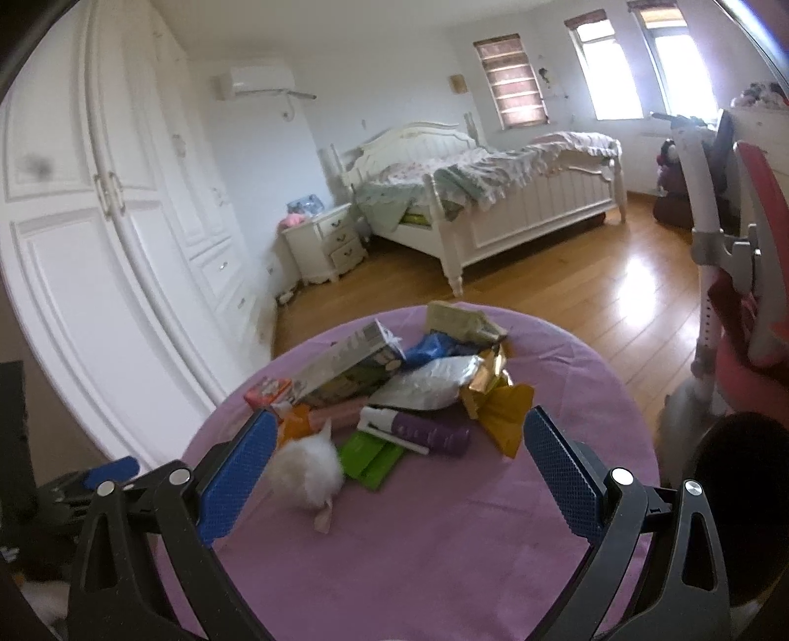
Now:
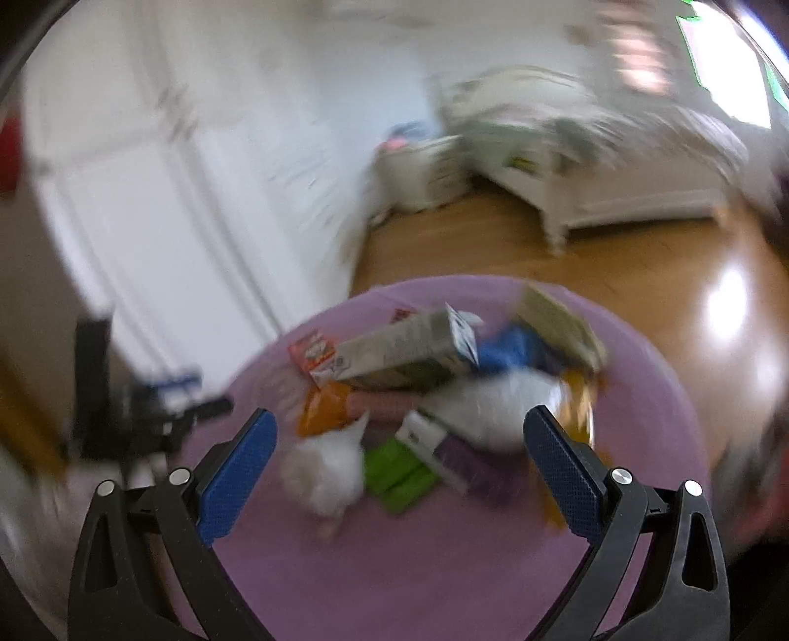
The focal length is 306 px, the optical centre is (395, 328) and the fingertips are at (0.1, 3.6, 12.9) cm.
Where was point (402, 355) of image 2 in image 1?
[347, 362]
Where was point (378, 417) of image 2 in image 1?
[337, 425]
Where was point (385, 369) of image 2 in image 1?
[336, 377]
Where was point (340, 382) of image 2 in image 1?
[300, 402]
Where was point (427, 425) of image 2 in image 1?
[380, 411]
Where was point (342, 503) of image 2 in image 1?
[328, 490]
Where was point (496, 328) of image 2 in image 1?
[414, 340]
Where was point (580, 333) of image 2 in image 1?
[480, 322]
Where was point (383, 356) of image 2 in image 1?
[332, 369]
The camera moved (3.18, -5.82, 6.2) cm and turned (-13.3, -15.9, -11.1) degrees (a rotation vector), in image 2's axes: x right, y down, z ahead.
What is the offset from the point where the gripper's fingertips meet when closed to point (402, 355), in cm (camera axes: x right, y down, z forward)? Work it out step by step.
In image 1: (347, 362)
Lens distortion: small
Without the rotation = (347, 362) rotated by (13.3, 15.9, 11.1) degrees = (434, 289)
Parallax in y = 289 - 355 = -66 px
Pixels from centre = 289 - 328 = -39 px
Depth = (focal length × move down - pixels from centre × move ahead) / parallax = (306 × (-5.82) - (-39) × 6.2) / (-66) = (-1780.92 - (-241.8)) / (-66) = -1539.12 / (-66) = 23.3 cm
Right of the camera = (x - centre x) × depth / focal length = (402 - 395) × 23.3 / 306 = 0.5 cm
Down from the camera = (y - centre y) × depth / focal length = (355 - 328) × 23.3 / 306 = 2.1 cm
Offset = (right, down, depth) - fingertips = (0.5, 2.1, 23.3) - (0.1, 3.6, 12.9) = (0.4, -1.5, 10.4) cm
Between the fingers? no
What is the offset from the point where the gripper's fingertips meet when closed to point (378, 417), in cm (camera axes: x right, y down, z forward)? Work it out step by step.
In image 1: (337, 425)
Lens distortion: small
Without the rotation = (337, 425) rotated by (13.3, 15.9, 11.1) degrees = (413, 346)
Parallax in y = 346 - 417 = -71 px
Pixels from centre = 346 - 328 = 18 px
Depth = (focal length × move down - pixels from centre × move ahead) / parallax = (306 × (-5.82) - 18 × 6.2) / (-71) = (-1780.92 - 111.6) / (-71) = -1892.52 / (-71) = 26.7 cm
Right of the camera ≈ -1.5 cm
Down from the camera ≈ 8.0 cm
Offset = (right, down, depth) - fingertips = (-1.5, 8.0, 26.7) - (0.1, 3.6, 12.9) = (-1.6, 4.4, 13.8) cm
Between the fingers? no
